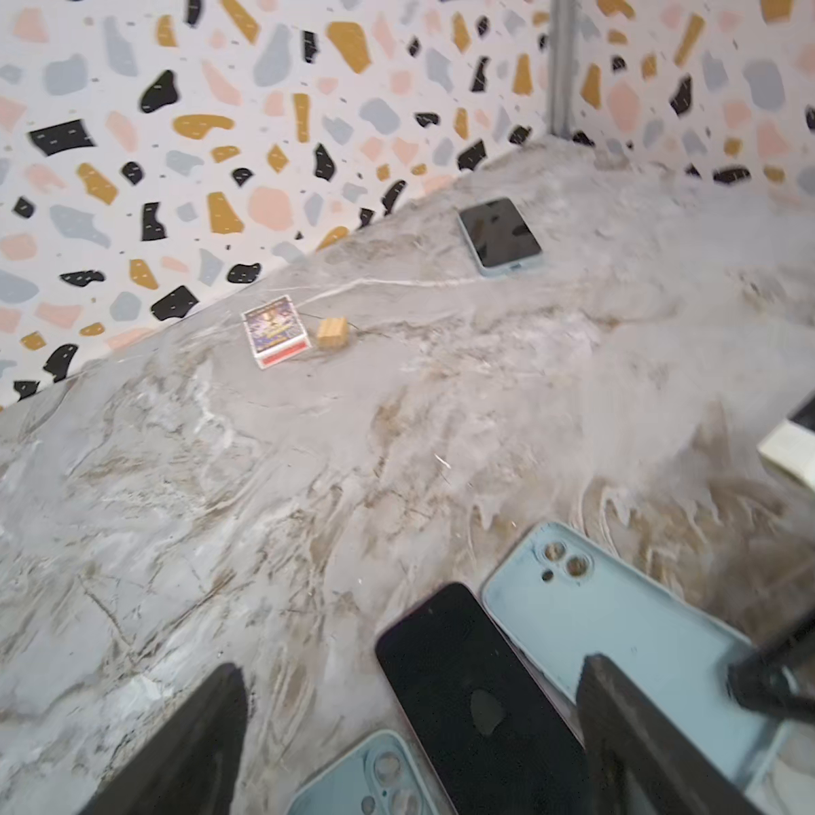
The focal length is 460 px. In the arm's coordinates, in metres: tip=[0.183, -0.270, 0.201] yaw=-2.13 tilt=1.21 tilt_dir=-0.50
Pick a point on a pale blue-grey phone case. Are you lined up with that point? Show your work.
Pale blue-grey phone case: at (570, 604)
Where the gripper would land if it went straight down: (459, 805)
Gap right in the image ≈ 0.077 m
Gap up in the image ≈ 0.092 m
Image right, in the arm's axes = (cos(yaw), sin(yaw)) = (cos(-2.13), sin(-2.13)) = (-0.531, -0.848)
Image up, in the arm's axes = (-sin(yaw), cos(yaw)) = (0.848, -0.531)
Move = gap right × image right + gap up × image up = 0.077 × (-0.531, -0.848) + 0.092 × (0.848, -0.531) = (0.037, -0.114) m
New position = tip + move = (0.183, -0.270) + (0.037, -0.114) = (0.220, -0.384) m
Length of the move = √(0.037² + (-0.114)²) = 0.120 m
Lined up (within 0.02 m)? 0.120 ≥ 0.02, so no
